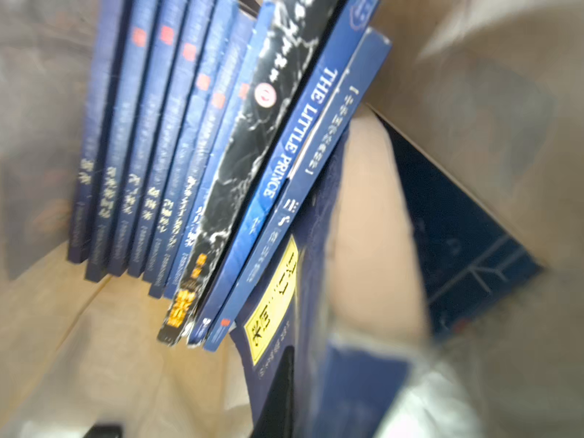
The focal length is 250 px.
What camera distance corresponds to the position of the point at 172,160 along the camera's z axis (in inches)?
5.71

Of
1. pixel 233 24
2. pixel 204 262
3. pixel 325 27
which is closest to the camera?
pixel 325 27

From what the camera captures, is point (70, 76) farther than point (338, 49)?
Yes

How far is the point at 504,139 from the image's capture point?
9.9 cm

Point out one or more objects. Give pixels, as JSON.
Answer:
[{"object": "yellow-label book", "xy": [273, 303]}]

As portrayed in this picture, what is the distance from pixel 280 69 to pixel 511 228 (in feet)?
0.356

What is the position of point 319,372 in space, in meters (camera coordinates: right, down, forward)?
(0.007, 0.036, 0.061)

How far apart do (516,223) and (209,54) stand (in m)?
0.150

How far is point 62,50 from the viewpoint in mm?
136

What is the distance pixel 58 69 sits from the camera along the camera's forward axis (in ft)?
0.444

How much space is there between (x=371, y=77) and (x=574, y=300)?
10.4 cm

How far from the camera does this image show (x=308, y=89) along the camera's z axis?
0.087 m

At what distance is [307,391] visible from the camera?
0.064 metres

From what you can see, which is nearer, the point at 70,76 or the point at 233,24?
the point at 233,24

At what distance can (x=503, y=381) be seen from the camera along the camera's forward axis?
9.5 centimetres

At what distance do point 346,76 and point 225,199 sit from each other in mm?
66

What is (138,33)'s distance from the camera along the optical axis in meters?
0.110

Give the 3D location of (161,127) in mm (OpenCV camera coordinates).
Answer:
(-68, -45, 133)
